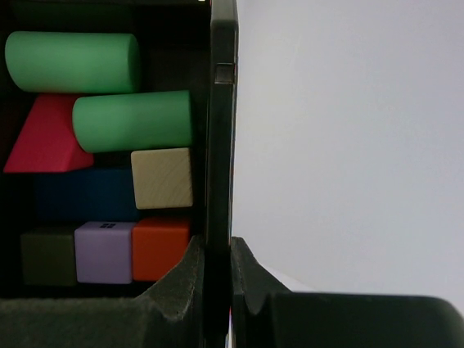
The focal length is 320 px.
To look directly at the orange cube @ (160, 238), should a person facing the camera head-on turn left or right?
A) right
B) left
A
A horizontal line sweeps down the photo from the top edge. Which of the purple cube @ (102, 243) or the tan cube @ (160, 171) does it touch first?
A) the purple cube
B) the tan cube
B
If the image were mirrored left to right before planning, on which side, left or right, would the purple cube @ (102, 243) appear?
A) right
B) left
A
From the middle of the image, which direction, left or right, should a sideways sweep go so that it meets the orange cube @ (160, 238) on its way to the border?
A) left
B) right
A
